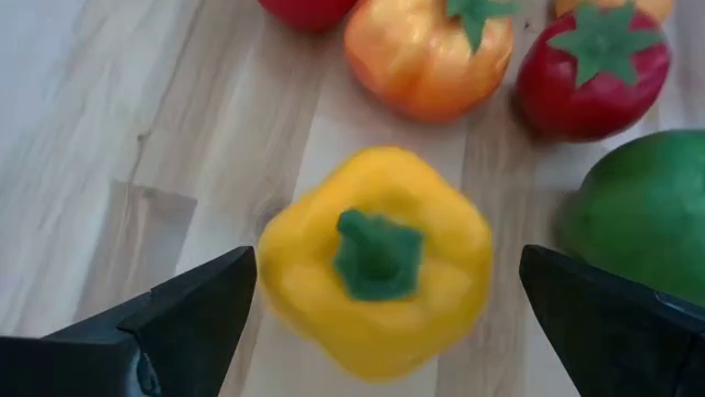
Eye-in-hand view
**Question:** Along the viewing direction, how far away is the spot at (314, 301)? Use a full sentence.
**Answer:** The spot at (314, 301) lies at roughly 10.3 centimeters from the camera.

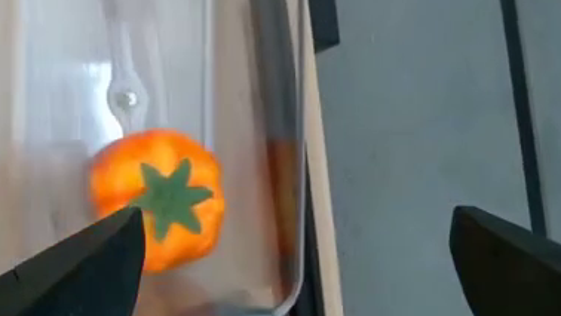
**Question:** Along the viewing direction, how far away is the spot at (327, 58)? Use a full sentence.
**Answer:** The spot at (327, 58) lies at roughly 135.3 centimeters from the camera.

